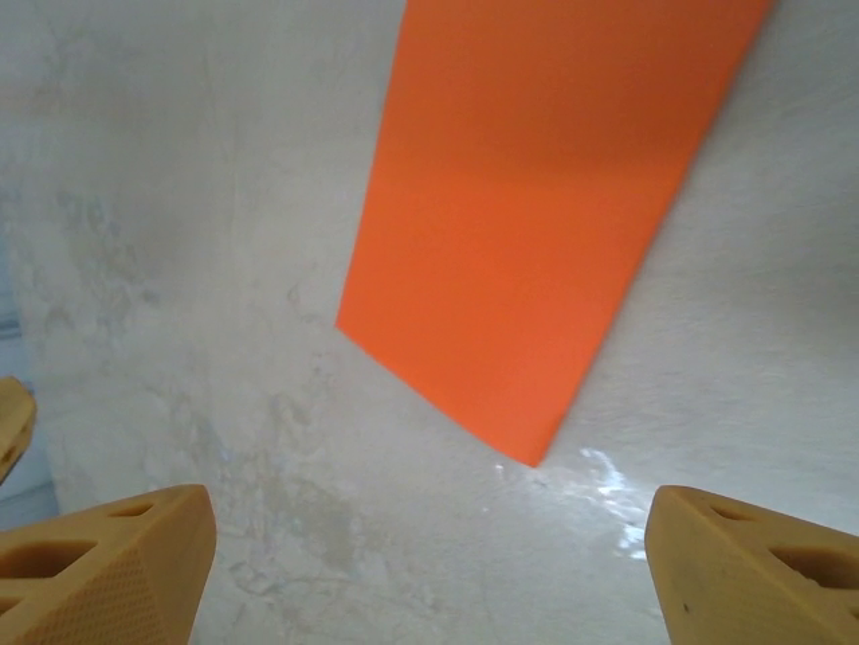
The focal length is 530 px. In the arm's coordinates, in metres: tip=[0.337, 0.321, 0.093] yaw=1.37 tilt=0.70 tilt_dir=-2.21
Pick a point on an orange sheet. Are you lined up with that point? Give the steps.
Orange sheet: at (544, 121)
Going straight down, the gripper lands at: (596, 394)
Error right in the picture ≈ -0.019 m
Error up in the picture ≈ 0.078 m
Picture right, in the arm's axes = (cos(yaw), sin(yaw)) = (cos(1.37), sin(1.37)) = (0.199, 0.980)
Picture up, in the arm's axes = (-sin(yaw), cos(yaw)) = (-0.980, 0.199)
Move = error right × picture right + error up × picture up = -0.019 × (0.199, 0.980) + 0.078 × (-0.980, 0.199) = (-0.080, -0.003) m
Target = tip + move = (0.337, 0.321) + (-0.080, -0.003) = (0.257, 0.318) m
Length of the move = √((-0.080)² + (-0.003)²) = 0.080 m
Lined up (within 0.02 m)? 0.080 ≥ 0.02, so no
